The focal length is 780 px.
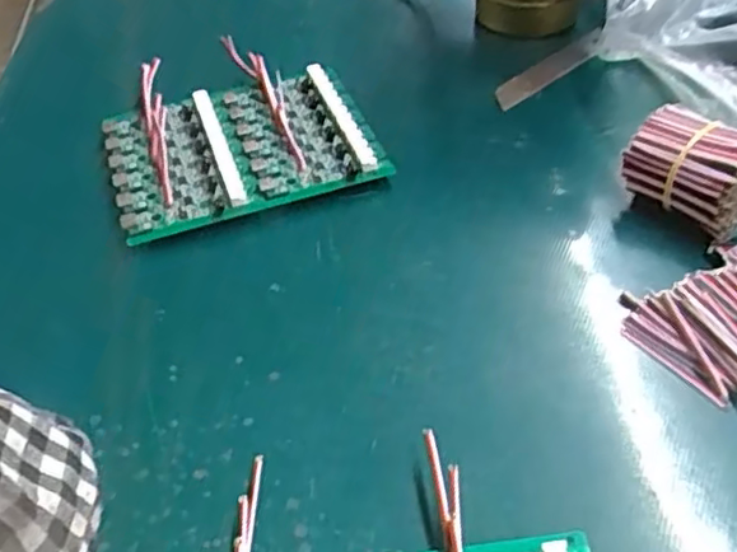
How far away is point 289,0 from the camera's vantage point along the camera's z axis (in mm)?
530

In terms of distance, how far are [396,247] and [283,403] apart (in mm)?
91

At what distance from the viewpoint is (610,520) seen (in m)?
0.242

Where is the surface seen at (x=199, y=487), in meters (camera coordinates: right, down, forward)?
(-0.058, 0.073, 0.269)

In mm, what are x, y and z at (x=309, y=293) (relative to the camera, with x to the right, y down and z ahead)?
(-25, 7, 331)

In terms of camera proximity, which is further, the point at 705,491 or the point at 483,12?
the point at 483,12

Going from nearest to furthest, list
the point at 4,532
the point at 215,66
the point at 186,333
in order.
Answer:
the point at 4,532 → the point at 186,333 → the point at 215,66

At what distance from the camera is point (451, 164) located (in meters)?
0.383

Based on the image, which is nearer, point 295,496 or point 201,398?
point 295,496

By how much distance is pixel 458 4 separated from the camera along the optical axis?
46.1 cm

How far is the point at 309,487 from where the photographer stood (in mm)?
265

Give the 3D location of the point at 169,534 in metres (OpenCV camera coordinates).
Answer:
(-0.065, 0.085, 0.257)

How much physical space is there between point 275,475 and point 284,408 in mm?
28

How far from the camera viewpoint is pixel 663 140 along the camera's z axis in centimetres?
31.9

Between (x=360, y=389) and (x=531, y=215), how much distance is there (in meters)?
0.115

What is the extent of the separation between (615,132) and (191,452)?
0.912ft

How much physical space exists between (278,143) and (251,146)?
0.54 inches

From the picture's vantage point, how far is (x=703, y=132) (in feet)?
1.036

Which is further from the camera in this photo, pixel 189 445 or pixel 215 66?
pixel 215 66

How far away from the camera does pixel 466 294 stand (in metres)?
0.320

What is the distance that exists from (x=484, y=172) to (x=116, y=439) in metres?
0.202

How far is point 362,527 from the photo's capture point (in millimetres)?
252

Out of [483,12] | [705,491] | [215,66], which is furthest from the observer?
[215,66]
